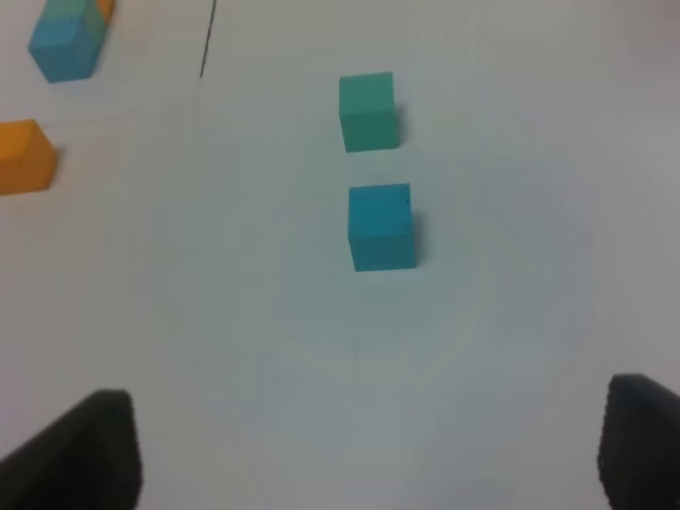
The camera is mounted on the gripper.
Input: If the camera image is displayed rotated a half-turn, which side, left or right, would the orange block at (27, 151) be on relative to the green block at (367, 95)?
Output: right
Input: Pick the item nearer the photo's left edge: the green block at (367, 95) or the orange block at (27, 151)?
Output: the orange block
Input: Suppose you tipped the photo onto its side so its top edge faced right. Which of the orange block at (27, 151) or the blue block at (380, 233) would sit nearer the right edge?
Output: the orange block
